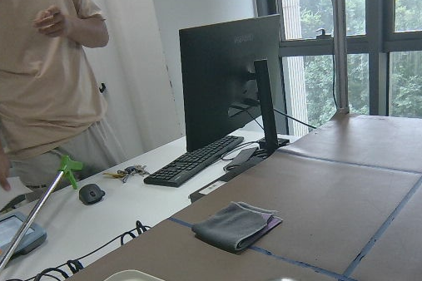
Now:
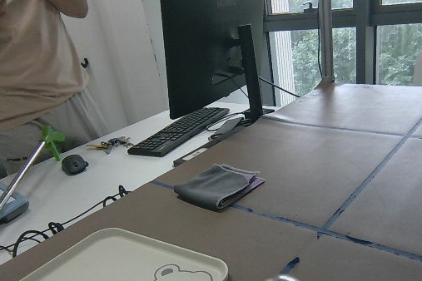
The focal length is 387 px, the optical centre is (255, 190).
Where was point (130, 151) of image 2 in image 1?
[146, 181]
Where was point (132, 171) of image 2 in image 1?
[149, 202]
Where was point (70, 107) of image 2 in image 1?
[89, 136]
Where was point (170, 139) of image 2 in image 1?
[185, 168]
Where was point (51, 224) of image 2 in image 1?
[69, 262]
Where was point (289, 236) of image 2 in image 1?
out of view
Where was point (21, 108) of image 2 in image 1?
[41, 137]
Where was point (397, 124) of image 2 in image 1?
[415, 160]
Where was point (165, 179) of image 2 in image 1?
[182, 216]
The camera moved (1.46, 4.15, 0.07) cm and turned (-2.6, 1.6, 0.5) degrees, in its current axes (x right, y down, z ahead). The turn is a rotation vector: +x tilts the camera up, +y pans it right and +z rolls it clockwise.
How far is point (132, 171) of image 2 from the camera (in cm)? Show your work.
Same point in image 1: (149, 202)
Lens distortion: small
Corrected for the turn = (149, 202) rotated by (2.6, -1.6, -0.5) degrees = (137, 185)
Disparity in y = 185 - 171 = 14 px
Pixels from centre = 185 - 190 = -5 px
Depth = (focal length * move down - pixels from centre * move ahead) / disparity = (387 * 4.15 - (-5) * 0.07) / 14 = (1606.05 - (-0.35)) / 14 = 1606.4 / 14 = 114.7 cm
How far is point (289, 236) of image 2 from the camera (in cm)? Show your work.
Same point in image 1: out of view, so can't triangulate
Depth by eye ~ 57.3 cm
